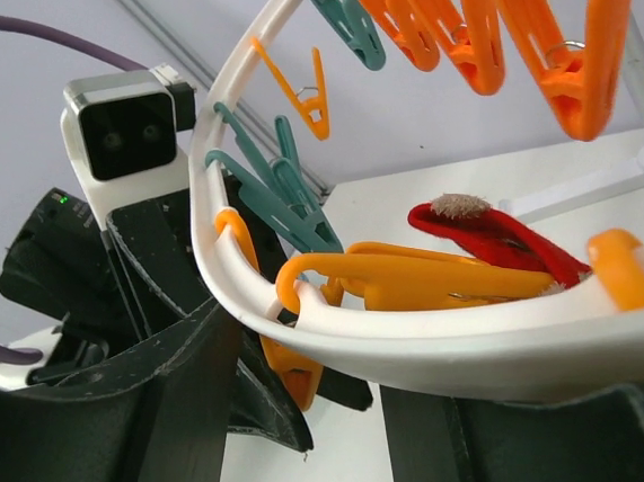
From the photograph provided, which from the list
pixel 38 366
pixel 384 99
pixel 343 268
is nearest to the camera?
pixel 343 268

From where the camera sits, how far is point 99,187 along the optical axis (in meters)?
0.202

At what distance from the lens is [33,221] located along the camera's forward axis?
0.241 m

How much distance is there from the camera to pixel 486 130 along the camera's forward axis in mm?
649

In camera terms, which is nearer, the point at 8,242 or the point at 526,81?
the point at 526,81

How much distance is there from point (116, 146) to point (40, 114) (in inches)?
26.86

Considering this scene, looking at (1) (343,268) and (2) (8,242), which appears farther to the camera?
(2) (8,242)

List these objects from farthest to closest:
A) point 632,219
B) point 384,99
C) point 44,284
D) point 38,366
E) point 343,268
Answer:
point 384,99 > point 632,219 > point 38,366 > point 44,284 > point 343,268

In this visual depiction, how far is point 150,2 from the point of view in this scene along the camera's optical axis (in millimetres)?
796

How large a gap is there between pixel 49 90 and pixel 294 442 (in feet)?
2.691

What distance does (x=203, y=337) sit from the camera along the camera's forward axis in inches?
3.83

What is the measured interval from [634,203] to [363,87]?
1.354ft

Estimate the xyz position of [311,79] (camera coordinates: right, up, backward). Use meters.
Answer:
(-0.017, 0.277, -0.750)

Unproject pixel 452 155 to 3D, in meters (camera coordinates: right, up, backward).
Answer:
(0.217, 0.141, -0.732)

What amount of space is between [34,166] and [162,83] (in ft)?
2.207

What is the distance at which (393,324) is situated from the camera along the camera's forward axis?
0.081 metres

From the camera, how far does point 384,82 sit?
673 millimetres

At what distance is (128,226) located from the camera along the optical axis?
0.185 meters

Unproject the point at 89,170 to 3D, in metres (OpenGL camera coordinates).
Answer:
(-0.106, 0.032, -0.199)

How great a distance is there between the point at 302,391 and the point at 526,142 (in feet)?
1.950

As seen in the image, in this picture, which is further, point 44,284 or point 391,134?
point 391,134

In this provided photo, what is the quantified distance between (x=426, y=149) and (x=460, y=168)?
7.4 centimetres

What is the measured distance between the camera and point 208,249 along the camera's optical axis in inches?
5.26
